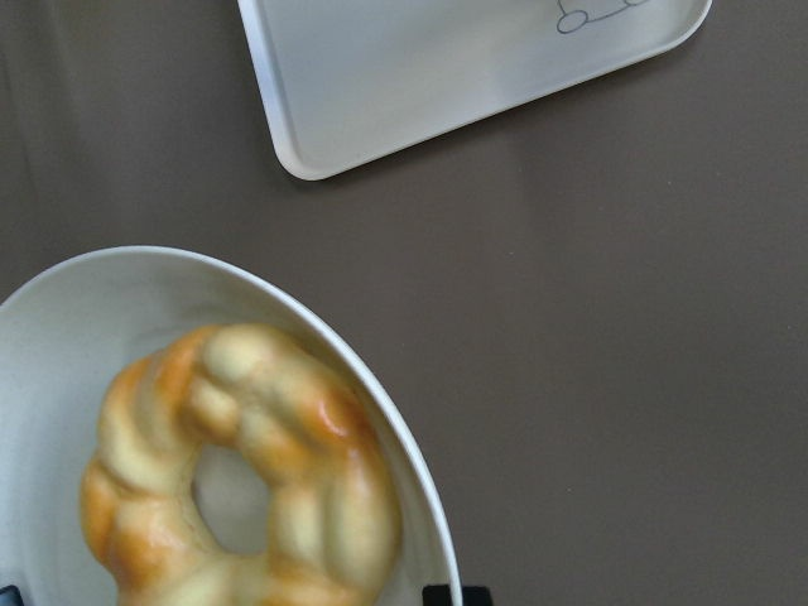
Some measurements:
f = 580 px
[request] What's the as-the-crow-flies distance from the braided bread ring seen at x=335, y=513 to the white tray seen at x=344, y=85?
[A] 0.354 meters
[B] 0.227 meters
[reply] [A] 0.354 meters
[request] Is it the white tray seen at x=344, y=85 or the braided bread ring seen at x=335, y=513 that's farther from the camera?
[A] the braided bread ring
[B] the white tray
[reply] [B] the white tray
